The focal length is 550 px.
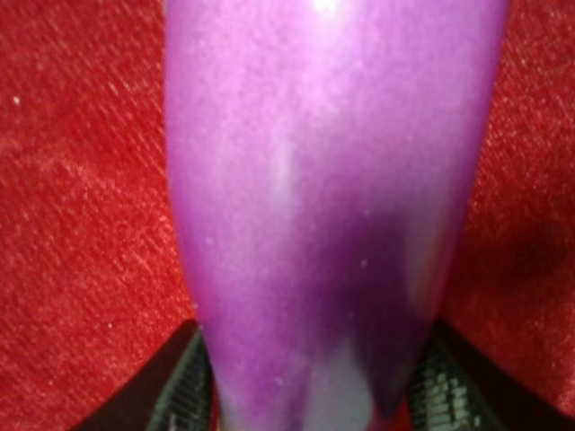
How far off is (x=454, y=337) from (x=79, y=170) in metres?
0.087

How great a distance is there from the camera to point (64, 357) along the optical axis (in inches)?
5.68

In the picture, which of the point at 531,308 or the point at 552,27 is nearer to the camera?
the point at 552,27

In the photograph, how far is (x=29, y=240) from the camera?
13.2cm

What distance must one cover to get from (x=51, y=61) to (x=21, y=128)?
1.7cm

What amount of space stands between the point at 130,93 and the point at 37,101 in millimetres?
21

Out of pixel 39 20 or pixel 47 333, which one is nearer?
pixel 39 20

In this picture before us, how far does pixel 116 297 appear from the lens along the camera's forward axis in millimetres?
136

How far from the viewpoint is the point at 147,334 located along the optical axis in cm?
14.0

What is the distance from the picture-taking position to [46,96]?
0.387 ft

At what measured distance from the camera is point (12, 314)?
140mm

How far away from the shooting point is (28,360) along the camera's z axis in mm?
145

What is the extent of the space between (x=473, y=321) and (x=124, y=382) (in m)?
0.091

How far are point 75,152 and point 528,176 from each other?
0.098 m

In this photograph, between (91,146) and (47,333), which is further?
(47,333)

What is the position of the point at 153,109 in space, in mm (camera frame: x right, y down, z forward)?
(-29, -23, 117)

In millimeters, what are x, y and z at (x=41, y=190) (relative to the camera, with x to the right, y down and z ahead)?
(-57, -6, 126)

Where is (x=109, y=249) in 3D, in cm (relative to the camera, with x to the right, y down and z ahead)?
(-4.3, 0.8, 13.1)

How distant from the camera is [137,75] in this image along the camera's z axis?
115mm

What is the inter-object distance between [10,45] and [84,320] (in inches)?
2.63

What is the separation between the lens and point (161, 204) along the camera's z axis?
0.126 m
